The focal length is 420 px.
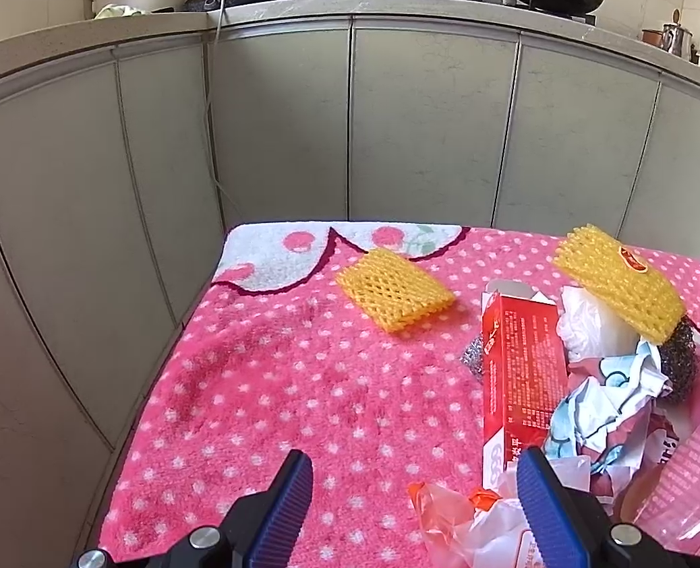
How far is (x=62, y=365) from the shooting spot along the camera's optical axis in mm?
553

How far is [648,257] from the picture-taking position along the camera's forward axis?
0.360 meters

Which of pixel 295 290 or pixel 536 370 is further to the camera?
pixel 295 290

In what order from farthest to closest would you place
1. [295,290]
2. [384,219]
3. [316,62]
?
[384,219], [316,62], [295,290]

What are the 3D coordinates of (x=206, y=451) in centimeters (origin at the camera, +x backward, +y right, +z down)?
(-20.7, -8.2, 8.8)

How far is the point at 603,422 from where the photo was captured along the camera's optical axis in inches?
5.70

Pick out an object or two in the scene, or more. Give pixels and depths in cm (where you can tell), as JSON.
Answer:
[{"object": "yellow foam net", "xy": [396, 299]}, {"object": "pink dotted cloth", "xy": [284, 405], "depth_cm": 23.7}, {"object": "clear plastic wrapper", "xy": [474, 535]}, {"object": "red carton", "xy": [522, 365], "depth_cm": 21.6}]

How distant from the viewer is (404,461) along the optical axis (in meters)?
0.202

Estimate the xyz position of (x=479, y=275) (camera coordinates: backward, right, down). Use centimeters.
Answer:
(-34.5, 10.9, -0.8)

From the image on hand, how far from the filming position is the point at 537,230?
1.087 meters

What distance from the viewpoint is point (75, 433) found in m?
0.562

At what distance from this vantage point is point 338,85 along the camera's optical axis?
0.950 m

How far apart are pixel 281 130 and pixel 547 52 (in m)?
0.686

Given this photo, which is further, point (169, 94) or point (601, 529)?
point (169, 94)

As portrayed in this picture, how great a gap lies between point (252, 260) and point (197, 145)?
0.789m

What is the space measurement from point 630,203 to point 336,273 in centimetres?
104.2

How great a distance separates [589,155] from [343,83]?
653 millimetres

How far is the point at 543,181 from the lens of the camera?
100.5 centimetres
